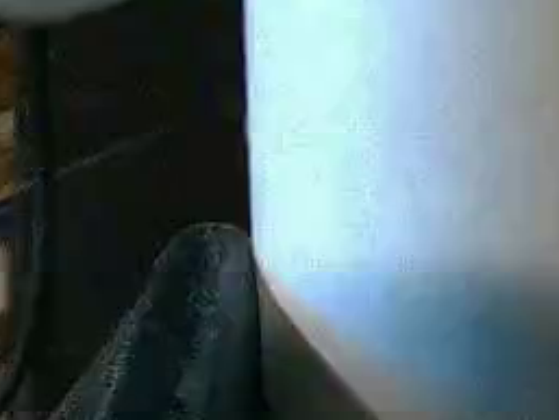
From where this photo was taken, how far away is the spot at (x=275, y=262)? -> 9.2 cm, roughly.
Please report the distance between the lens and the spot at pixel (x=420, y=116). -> Close to 8.3 cm.
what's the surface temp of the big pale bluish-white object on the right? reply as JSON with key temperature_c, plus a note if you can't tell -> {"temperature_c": null, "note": "can't tell from a photo"}
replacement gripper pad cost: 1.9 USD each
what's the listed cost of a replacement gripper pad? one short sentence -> A replacement gripper pad costs 1.9 USD.
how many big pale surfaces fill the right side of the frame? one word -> One
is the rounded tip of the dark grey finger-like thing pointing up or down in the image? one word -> Up
